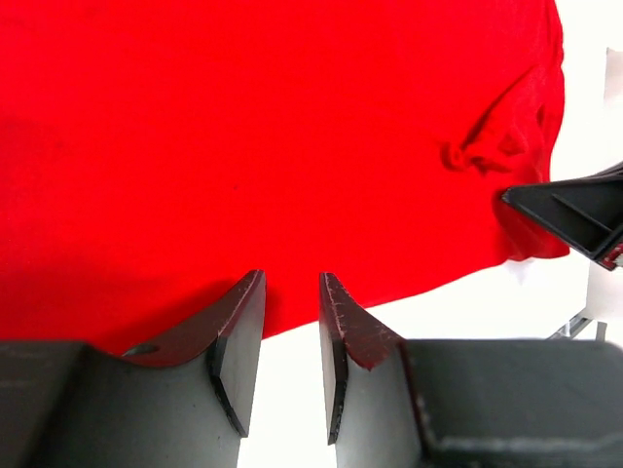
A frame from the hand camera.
Distance, the spot at 235,298 to the spot at 155,390, in cm? Number only. -> 6.9
the spot at 235,298 or the spot at 622,286 nearer to camera -> spot at 235,298
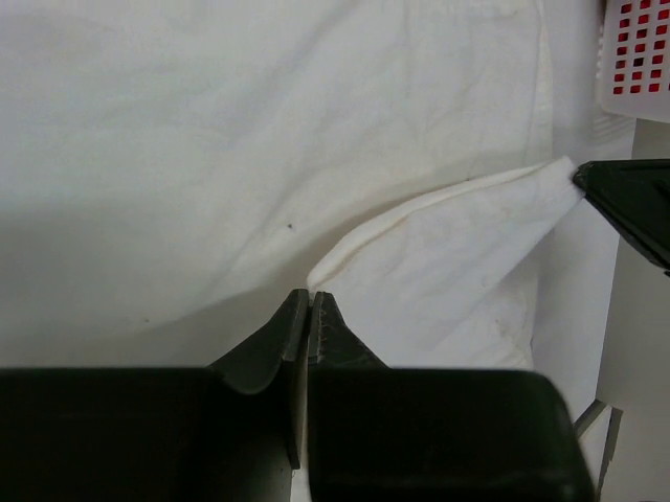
Distance, the spot at 219,201 to the spot at 551,48, in cm? Number only. -> 28.8
the spot at 608,153 or the spot at 644,110 nearer to camera -> spot at 644,110
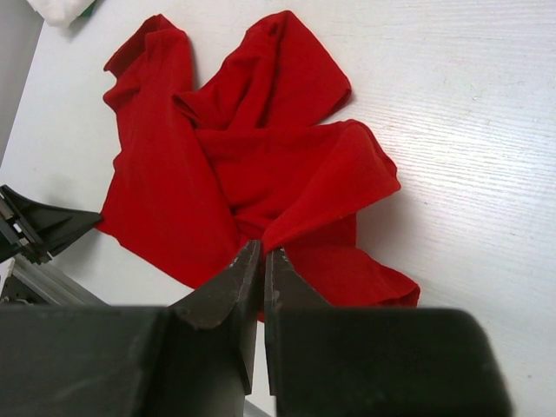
Distance, the spot at 526,169 to the spot at 532,296, in cm? Number only. -> 9.5
the spot at 84,153 or the spot at 532,296 nearer to camera -> spot at 532,296
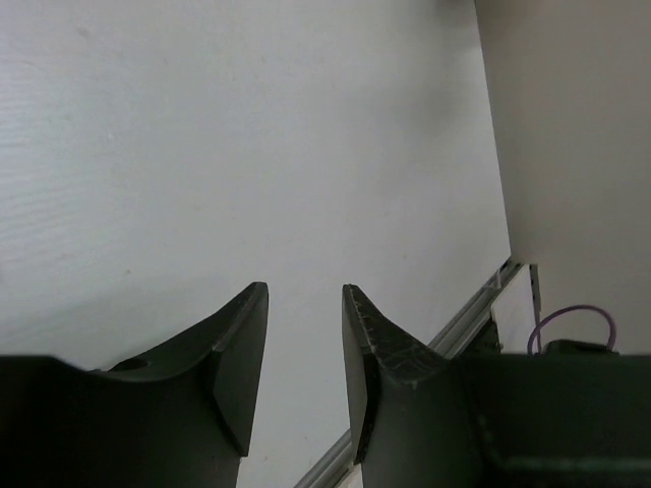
Distance, the spot at 30,95 to the spot at 267,158, in cm? Number only. -> 13.6
the spot at 30,95 or the spot at 242,214 nearer to camera -> spot at 30,95
